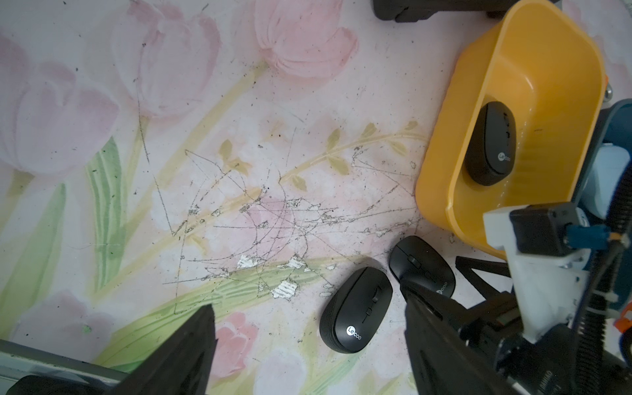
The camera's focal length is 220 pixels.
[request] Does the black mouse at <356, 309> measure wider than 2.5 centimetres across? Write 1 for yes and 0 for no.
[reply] 1
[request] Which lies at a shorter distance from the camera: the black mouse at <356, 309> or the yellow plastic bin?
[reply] the black mouse
